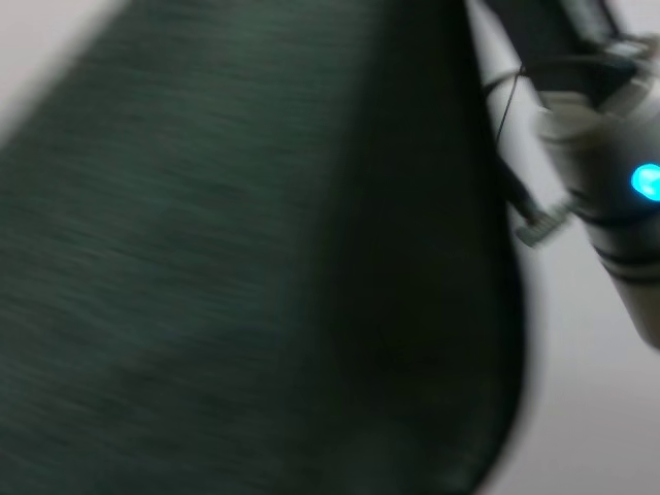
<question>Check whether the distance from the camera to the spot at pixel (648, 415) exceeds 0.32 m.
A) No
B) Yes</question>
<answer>B) Yes</answer>
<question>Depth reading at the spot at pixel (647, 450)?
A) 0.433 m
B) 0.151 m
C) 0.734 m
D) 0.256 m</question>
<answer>C) 0.734 m</answer>
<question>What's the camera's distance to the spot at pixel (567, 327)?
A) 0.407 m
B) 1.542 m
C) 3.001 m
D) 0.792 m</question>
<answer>D) 0.792 m</answer>
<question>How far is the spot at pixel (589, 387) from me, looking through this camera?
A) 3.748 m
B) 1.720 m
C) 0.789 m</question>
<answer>C) 0.789 m</answer>
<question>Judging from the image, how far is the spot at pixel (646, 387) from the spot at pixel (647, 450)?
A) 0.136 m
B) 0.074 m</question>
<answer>B) 0.074 m</answer>
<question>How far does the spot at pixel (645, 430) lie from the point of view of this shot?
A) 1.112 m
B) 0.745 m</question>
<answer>B) 0.745 m</answer>
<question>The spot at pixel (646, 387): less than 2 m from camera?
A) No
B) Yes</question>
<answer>B) Yes</answer>
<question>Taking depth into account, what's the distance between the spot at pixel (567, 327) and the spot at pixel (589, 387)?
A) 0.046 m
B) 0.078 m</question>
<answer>B) 0.078 m</answer>
